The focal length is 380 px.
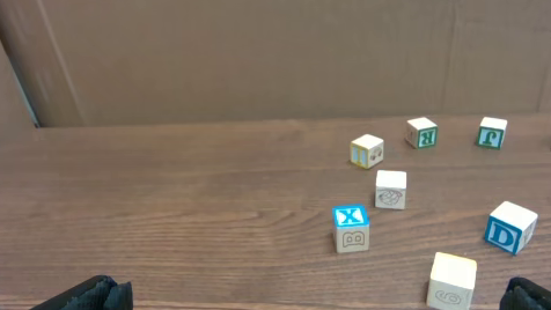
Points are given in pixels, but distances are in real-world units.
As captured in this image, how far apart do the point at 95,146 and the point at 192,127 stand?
15.0cm

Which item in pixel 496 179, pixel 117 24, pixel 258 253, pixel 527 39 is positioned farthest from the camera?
pixel 117 24

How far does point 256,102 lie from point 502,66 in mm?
383

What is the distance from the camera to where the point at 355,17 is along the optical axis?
0.541m

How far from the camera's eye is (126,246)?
38.1 cm

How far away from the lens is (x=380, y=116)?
1.988 feet

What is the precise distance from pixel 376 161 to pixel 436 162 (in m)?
0.075

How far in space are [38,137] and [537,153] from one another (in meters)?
0.762

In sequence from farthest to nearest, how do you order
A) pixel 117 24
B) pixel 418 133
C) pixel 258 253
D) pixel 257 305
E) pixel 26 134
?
pixel 26 134 > pixel 117 24 > pixel 418 133 > pixel 258 253 > pixel 257 305

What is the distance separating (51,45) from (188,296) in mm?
538

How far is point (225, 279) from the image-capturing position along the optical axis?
0.326 metres

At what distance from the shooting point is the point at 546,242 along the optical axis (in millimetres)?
318

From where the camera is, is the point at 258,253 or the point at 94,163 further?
the point at 94,163

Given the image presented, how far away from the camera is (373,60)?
22.27 inches

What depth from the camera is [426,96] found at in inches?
22.75

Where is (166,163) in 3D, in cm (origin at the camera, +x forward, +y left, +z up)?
(52.8, 14.9, -1.2)

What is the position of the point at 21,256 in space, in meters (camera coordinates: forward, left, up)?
(0.388, 0.253, -0.101)

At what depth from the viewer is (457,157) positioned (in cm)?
46.2

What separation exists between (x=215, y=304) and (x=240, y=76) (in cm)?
39.8

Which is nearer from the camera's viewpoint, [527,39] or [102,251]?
[102,251]

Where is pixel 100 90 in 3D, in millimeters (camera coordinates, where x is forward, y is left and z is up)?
(674, 303, 111)

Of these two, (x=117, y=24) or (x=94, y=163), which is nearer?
(x=94, y=163)

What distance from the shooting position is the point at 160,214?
423 millimetres
